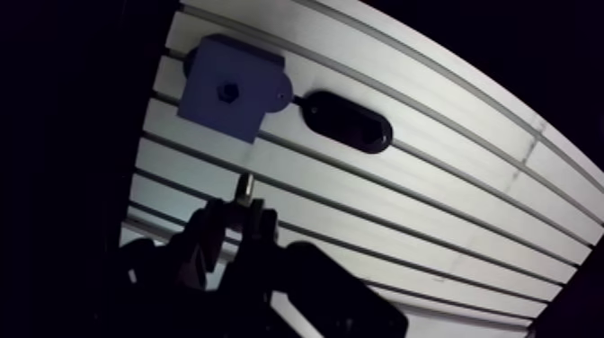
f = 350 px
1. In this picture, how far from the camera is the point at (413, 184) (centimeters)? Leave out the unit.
40.9
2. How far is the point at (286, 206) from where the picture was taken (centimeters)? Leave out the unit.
41.7
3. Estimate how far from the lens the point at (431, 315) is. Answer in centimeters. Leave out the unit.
51.7
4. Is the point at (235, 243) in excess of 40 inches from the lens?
no
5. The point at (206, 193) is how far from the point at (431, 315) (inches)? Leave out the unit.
16.3
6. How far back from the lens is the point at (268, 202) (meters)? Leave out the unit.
0.413
